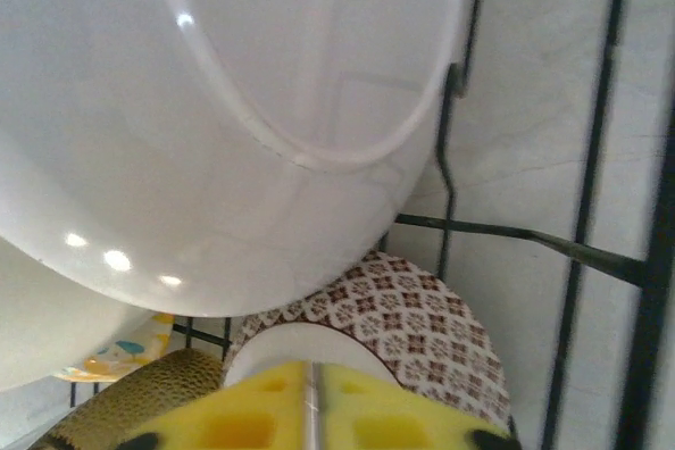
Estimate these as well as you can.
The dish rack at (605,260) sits 138 mm from the gripper's fingertips.
